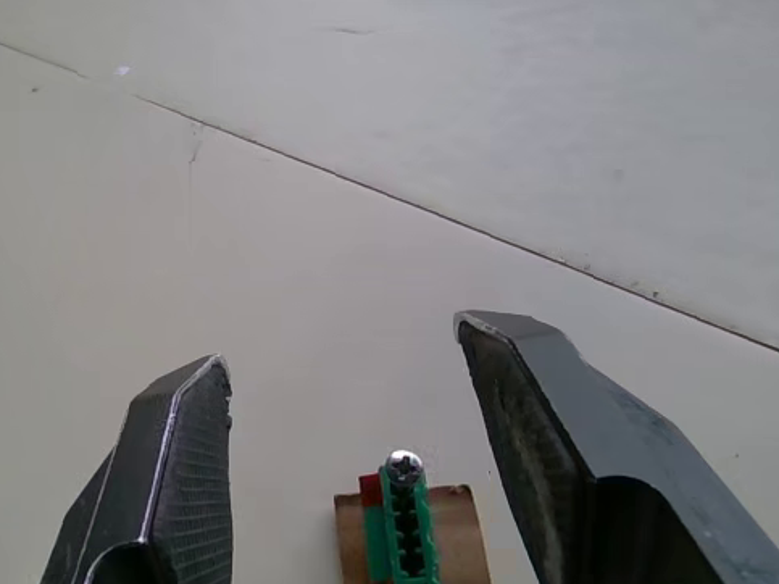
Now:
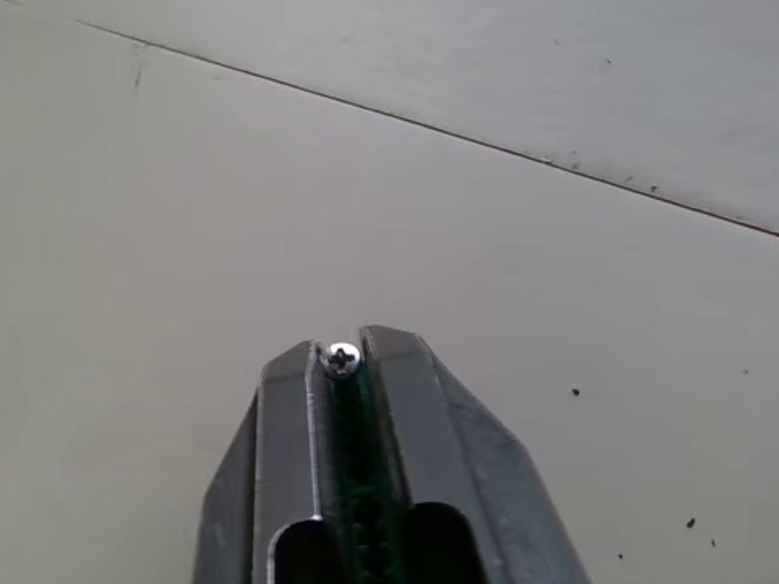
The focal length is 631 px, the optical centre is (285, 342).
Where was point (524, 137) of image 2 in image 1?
[542, 238]
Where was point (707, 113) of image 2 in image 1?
[709, 224]
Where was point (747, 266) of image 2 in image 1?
[736, 374]
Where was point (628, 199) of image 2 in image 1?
[633, 302]
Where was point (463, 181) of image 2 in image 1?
[485, 276]
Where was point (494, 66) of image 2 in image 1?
[518, 167]
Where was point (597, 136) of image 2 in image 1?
[608, 240]
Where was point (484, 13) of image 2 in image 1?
[511, 114]
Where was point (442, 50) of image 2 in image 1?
[471, 148]
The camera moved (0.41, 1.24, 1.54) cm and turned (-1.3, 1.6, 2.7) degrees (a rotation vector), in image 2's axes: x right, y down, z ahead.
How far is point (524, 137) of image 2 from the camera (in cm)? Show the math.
In image 1: (542, 238)
Lens distortion: small
Corrected for the turn = (542, 238) rotated by (1.3, -1.6, -2.7) degrees = (517, 213)
Shift in y = 213 - 137 = 76 px
Pixels from centre = 213 - 342 = -129 px
Depth = (focal length * move down - pixels from centre * move ahead) / shift = (631 * 1.24 - (-129) * 1.54) / 76 = (782.44 - (-198.66)) / 76 = 981.1 / 76 = 12.9 cm
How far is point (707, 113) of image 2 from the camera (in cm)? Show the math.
In image 1: (709, 224)
Lens distortion: too large to triangulate
Depth ~ 12.5 cm
